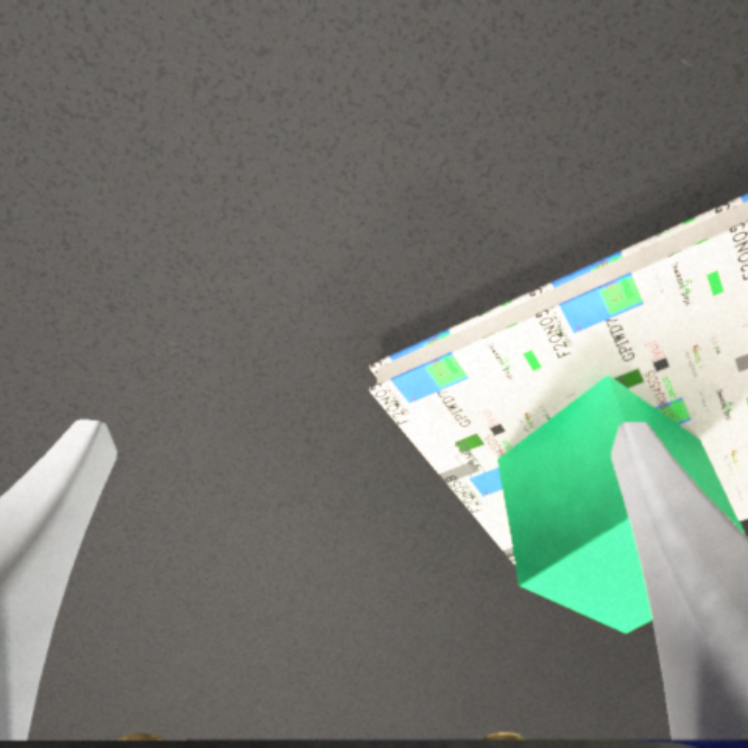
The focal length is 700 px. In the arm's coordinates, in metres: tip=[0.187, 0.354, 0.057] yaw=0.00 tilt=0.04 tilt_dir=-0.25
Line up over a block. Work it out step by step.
Block: at (586, 504)
Spot straight below the gripper: (367, 208)
Error right in the image ≈ 0.060 m
Error up in the image ≈ -0.067 m
Image right, in the arm's axes = (cos(yaw), sin(yaw)) = (cos(0.00), sin(0.00)) = (1.000, 0.000)
Image up, in the arm's axes = (-sin(yaw), cos(yaw)) = (0.000, 1.000)
Move = error right * image right + error up * image up = 0.060 * (1.000, 0.000) + (-0.067) * (0.000, 1.000) = (0.060, -0.067) m
New position = tip + move = (0.187, 0.354) + (0.060, -0.067) = (0.247, 0.287) m
Length of the move = sqrt(0.060^2 + (-0.067)^2) = 0.090 m
Lined up to begin with (within 0.02 m)? 0.090 >= 0.02, so no
